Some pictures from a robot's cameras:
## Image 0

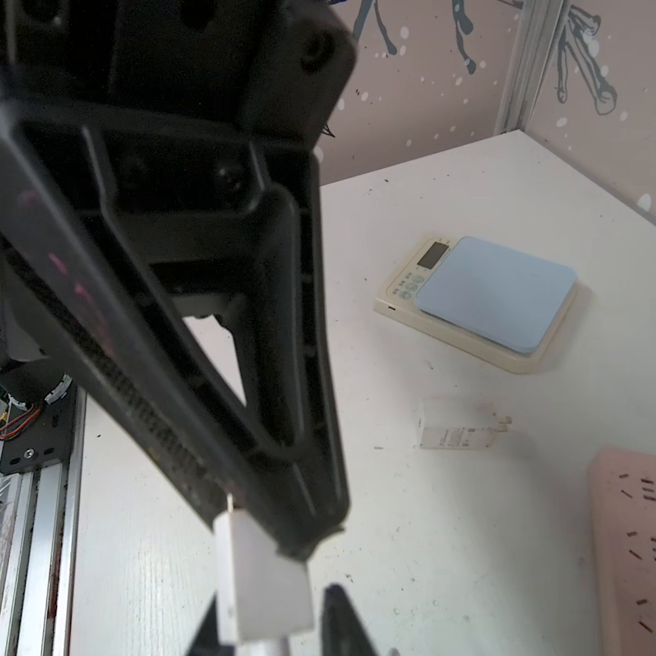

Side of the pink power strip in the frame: right.
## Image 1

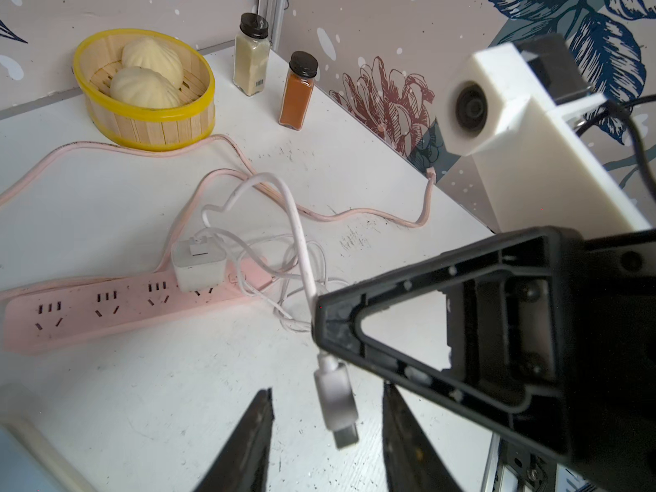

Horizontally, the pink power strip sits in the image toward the left.
